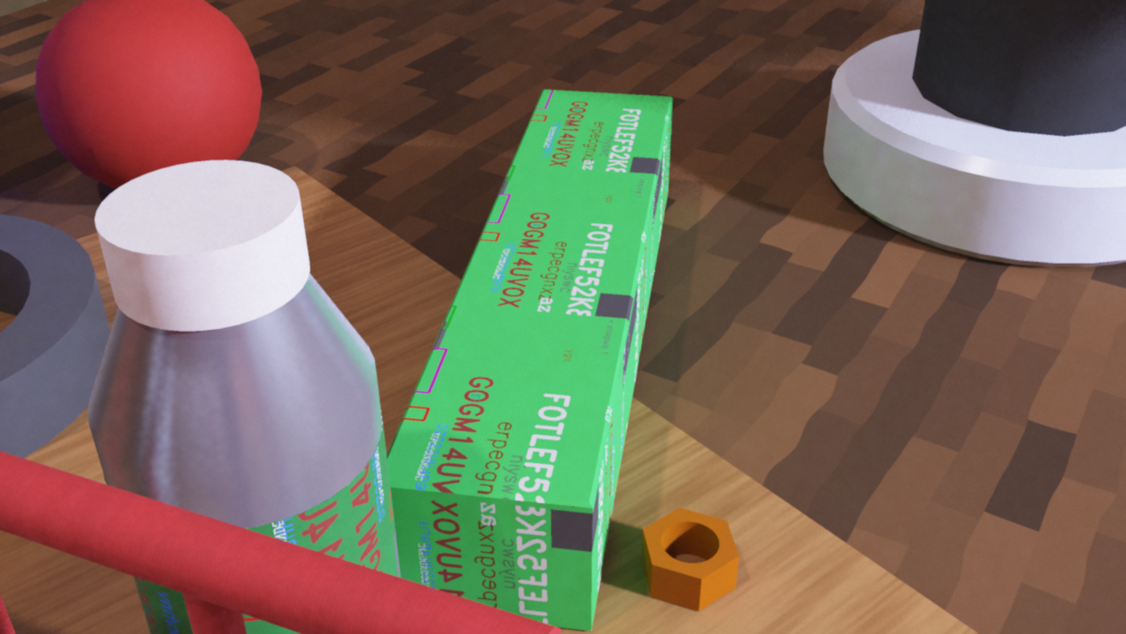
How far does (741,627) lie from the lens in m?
0.25

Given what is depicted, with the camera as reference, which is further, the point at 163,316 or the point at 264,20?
the point at 264,20

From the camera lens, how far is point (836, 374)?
1.090 ft

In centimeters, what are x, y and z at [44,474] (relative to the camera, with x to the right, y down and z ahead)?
(-6.5, 2.0, 14.8)

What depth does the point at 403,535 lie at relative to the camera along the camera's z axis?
244 millimetres

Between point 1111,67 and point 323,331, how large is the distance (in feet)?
0.95

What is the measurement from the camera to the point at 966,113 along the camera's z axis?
38.9cm

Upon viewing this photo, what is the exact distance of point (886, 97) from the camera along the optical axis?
0.41m

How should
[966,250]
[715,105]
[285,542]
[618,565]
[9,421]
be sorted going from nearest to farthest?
[285,542], [618,565], [9,421], [966,250], [715,105]

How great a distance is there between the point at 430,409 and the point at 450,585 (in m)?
0.04

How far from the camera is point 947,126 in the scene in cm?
38.6

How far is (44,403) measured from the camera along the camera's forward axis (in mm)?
301

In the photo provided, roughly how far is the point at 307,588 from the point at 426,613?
0.01m

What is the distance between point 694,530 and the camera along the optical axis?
0.27 m

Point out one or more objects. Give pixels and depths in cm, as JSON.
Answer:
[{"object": "bottle", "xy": [236, 373], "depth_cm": 17.7}]

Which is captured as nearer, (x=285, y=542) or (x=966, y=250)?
(x=285, y=542)

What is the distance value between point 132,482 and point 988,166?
280 millimetres

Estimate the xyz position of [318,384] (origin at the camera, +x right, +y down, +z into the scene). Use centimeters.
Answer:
(-3.8, 1.1, 18.4)
